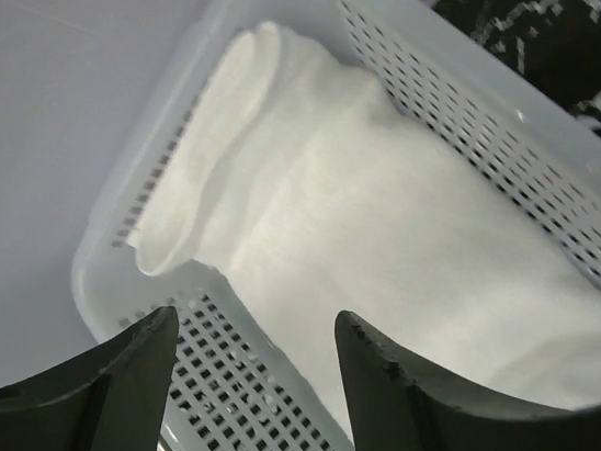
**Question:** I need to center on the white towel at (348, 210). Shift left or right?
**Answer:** I'm going with right.

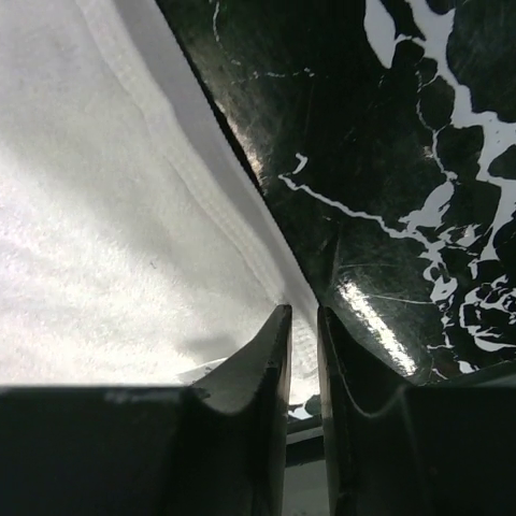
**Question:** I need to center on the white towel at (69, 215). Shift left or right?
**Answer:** I'm going with left.

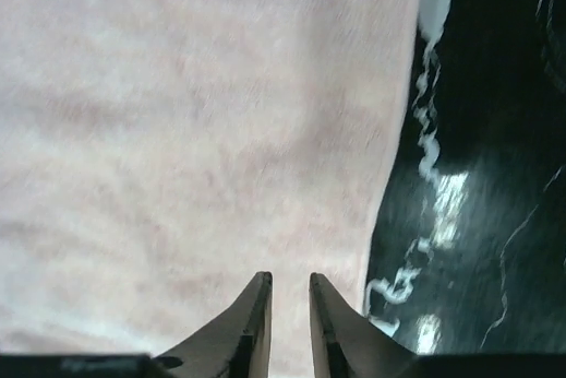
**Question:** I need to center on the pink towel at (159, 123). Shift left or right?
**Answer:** I'm going with left.

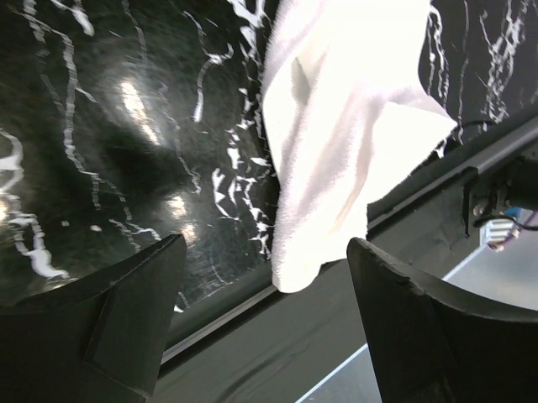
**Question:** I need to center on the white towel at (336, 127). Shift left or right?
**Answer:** I'm going with right.

